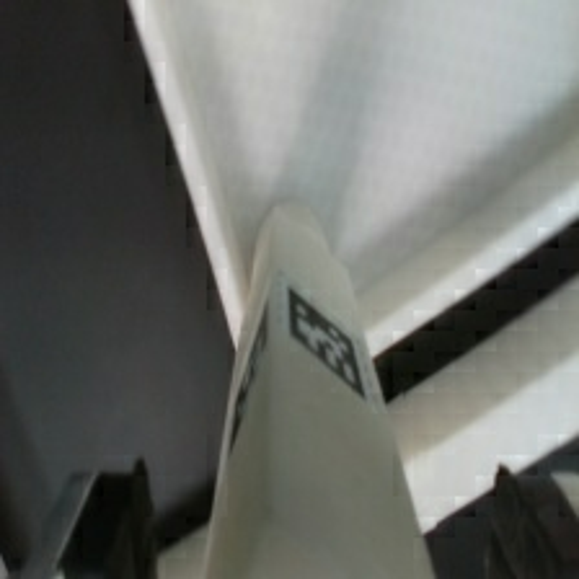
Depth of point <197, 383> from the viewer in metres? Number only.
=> 0.192
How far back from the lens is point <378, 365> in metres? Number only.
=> 0.192
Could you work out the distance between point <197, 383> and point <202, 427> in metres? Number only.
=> 0.013
